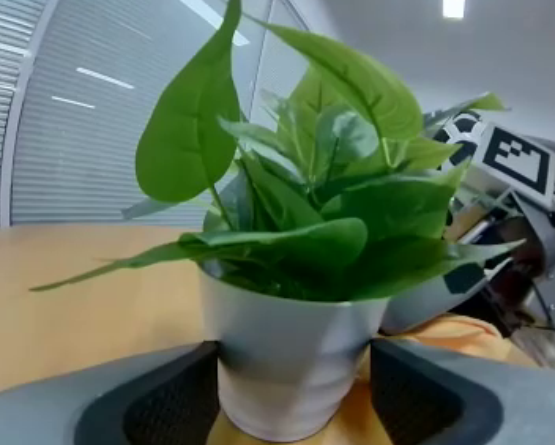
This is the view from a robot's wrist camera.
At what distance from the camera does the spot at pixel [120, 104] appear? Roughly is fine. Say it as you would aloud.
Seventy-six centimetres
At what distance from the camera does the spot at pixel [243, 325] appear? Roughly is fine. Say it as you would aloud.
Eight centimetres
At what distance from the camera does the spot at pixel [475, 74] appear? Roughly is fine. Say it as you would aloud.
Two hundred thirty-one centimetres
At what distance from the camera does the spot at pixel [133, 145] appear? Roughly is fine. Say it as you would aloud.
Eighty-four centimetres
